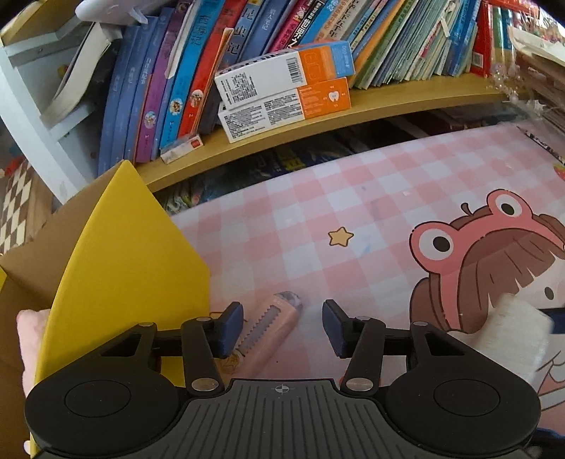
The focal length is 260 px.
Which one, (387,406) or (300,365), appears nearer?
(387,406)

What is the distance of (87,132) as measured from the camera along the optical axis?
28.8cm

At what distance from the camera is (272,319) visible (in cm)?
15.9

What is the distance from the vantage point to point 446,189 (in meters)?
0.207

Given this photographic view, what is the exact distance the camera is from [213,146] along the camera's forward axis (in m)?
0.291

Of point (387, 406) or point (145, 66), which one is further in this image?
point (145, 66)

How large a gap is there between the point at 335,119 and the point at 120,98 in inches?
10.79

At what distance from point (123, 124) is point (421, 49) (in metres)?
0.425

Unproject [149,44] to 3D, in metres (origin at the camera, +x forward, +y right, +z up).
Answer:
(0.217, -0.161, 0.239)

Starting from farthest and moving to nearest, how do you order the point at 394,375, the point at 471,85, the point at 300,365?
1. the point at 471,85
2. the point at 300,365
3. the point at 394,375

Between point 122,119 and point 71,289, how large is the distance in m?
0.304

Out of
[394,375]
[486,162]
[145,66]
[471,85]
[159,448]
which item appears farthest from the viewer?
[471,85]

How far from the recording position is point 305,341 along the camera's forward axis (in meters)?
0.160

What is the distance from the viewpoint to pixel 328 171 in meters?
0.266

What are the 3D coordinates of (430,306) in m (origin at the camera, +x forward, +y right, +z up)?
(0.149, 0.096, -0.041)

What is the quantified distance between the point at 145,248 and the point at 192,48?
9.98 inches

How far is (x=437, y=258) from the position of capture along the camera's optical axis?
0.168 m

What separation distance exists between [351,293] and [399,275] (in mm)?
36

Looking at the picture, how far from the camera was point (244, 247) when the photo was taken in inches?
8.97

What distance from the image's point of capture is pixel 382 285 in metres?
0.170

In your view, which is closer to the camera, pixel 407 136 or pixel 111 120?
pixel 111 120

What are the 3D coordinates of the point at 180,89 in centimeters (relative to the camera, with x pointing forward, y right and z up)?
(26.7, -12.6, 19.0)

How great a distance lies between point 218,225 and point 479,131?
34.4 centimetres
